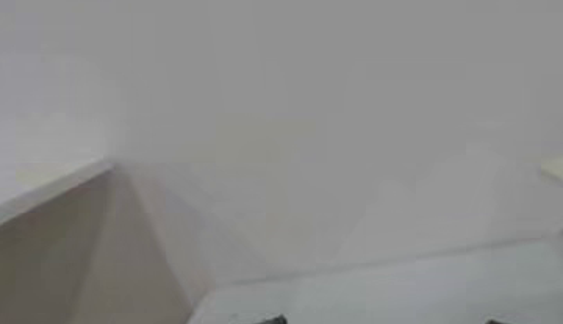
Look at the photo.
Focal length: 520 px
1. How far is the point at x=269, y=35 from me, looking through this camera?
In this image, the depth of the point at x=269, y=35 is roughly 64.1 centimetres.
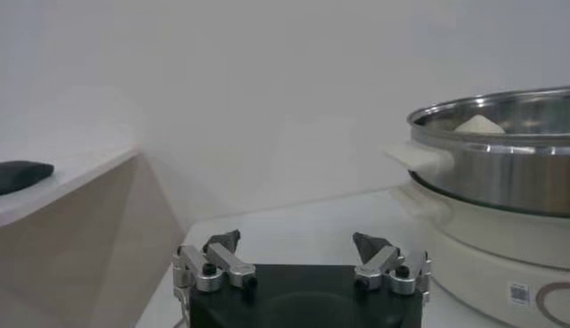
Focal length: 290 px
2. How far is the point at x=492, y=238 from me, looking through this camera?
In this image, the depth of the point at x=492, y=238 is roughly 29.9 centimetres.
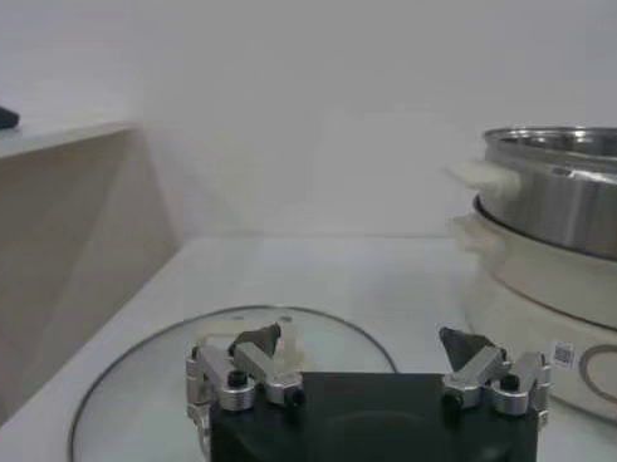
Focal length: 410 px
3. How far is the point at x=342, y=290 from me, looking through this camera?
In this image, the depth of the point at x=342, y=290 is roughly 56.2 centimetres.
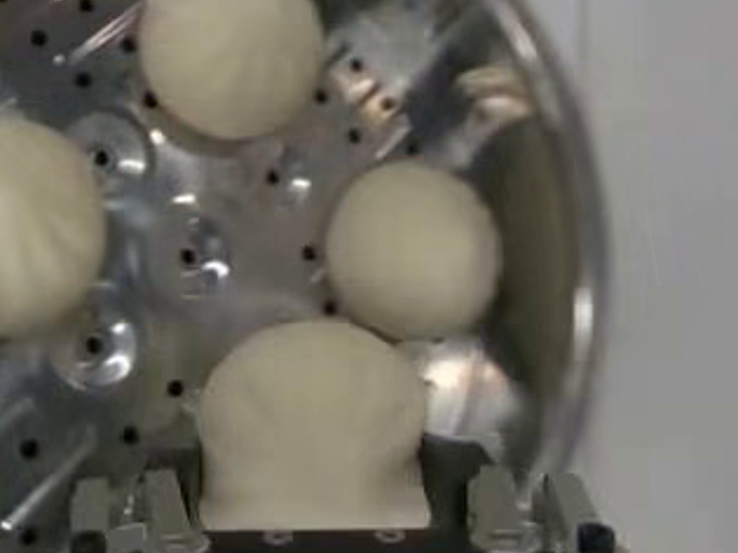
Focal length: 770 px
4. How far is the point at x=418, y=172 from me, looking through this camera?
In this image, the depth of the point at x=418, y=172 is roughly 32.8 centimetres.
